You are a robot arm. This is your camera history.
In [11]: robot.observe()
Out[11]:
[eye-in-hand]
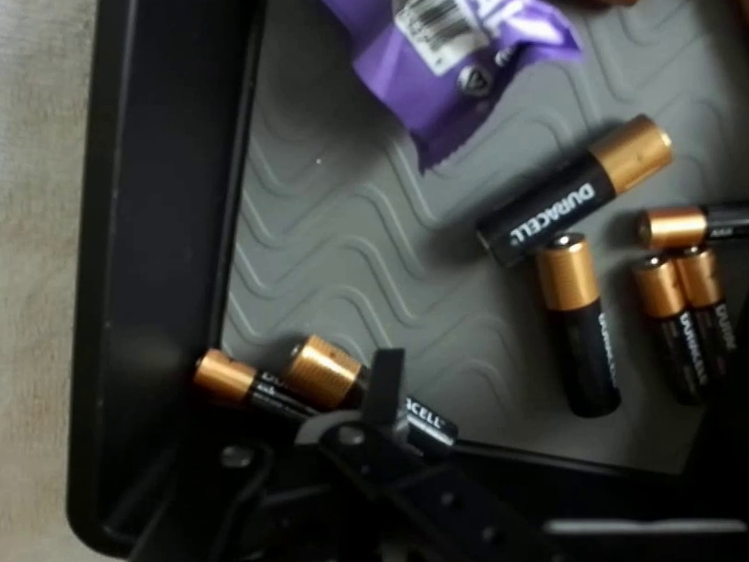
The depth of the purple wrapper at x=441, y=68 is one hundred thirty-six millimetres.
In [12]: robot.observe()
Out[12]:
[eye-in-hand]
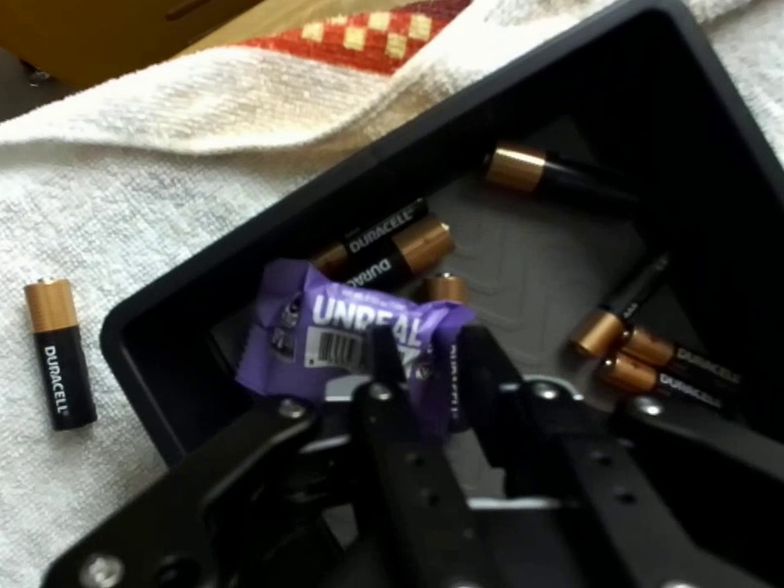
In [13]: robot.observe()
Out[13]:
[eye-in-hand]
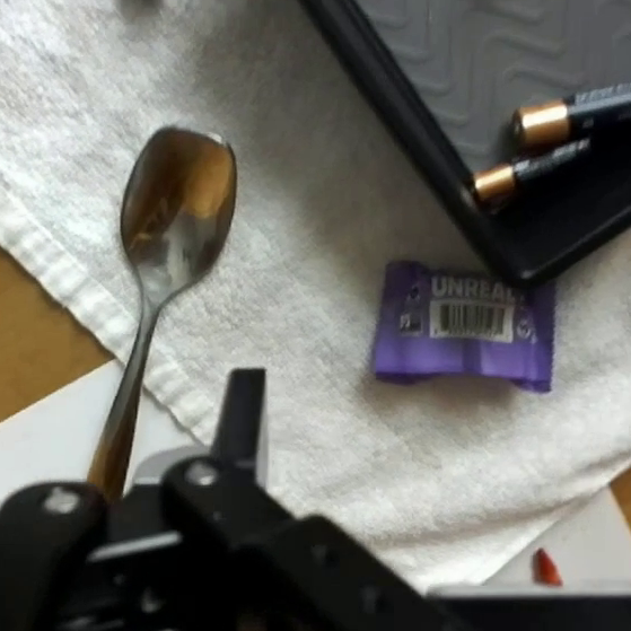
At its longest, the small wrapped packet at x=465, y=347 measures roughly sixty-nine millimetres.
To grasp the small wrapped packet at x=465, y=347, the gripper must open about forty millimetres.
